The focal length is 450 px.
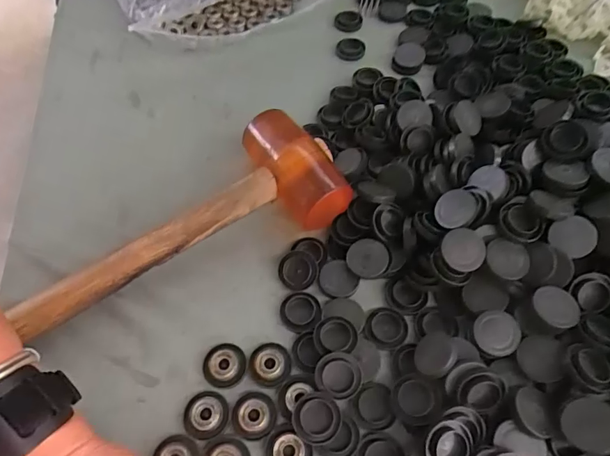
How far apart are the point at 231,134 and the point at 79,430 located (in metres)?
0.31

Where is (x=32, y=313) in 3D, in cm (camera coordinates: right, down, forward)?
(-20.5, 6.4, 33.8)

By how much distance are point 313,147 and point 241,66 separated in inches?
7.34

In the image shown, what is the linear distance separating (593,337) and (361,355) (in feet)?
0.53

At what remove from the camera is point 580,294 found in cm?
33.6

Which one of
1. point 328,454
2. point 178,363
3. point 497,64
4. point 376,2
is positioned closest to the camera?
point 328,454

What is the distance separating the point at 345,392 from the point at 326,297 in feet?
0.25

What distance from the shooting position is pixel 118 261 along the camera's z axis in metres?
0.35

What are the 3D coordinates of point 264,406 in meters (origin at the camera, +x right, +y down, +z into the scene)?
(-0.029, 0.127, 0.320)

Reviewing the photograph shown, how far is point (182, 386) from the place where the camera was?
0.34 meters

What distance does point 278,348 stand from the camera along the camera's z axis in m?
0.35

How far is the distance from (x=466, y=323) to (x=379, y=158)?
163mm

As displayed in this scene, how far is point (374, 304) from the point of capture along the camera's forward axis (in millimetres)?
365

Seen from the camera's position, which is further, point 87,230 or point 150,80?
point 150,80

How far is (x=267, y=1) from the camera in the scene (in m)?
0.56

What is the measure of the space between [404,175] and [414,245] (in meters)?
0.07

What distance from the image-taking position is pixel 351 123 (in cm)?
44.1

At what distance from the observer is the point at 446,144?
39.9cm

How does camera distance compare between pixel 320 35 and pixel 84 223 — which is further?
pixel 320 35

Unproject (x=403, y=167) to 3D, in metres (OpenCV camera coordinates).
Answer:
(0.086, -0.053, 0.391)

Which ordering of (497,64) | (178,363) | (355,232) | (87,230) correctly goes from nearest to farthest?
(178,363)
(355,232)
(87,230)
(497,64)

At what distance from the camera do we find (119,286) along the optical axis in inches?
14.14
